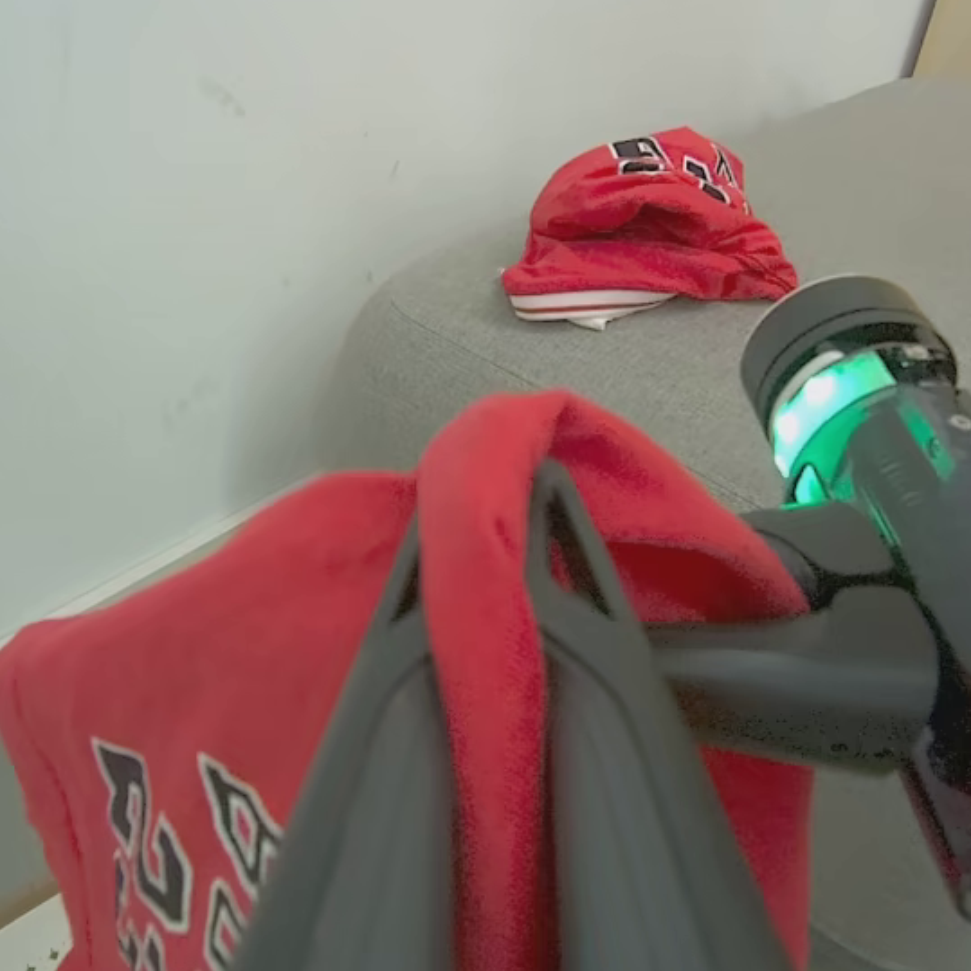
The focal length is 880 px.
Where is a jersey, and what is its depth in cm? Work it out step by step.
Position in the image: (647, 224)
Endpoints: (627, 140), (654, 307)
Size in the image = √((654 − 627)² + (307 − 140)²) = 169 px
Real size ≈ 11.3 cm
Distance from the camera = focal length × real size ÷ size in the image = 880 × 11.3 ÷ 169 = 58.8 cm
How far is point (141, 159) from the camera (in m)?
0.590
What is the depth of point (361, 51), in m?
0.687
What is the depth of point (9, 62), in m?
0.504
